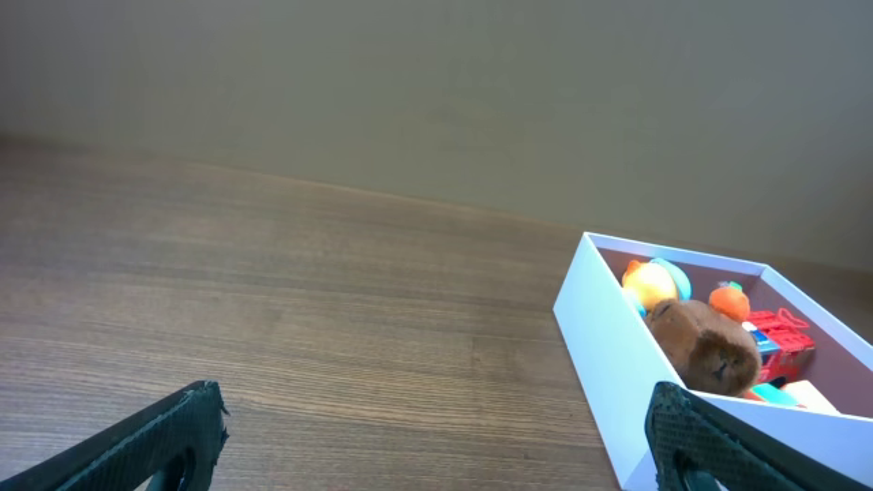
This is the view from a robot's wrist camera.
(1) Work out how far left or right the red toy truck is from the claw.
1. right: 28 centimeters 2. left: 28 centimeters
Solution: 1
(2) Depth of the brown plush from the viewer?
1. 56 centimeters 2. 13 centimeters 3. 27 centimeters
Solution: 3
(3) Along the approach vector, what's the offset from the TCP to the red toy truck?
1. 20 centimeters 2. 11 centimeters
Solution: 1
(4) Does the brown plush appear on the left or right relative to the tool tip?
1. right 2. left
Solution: 1
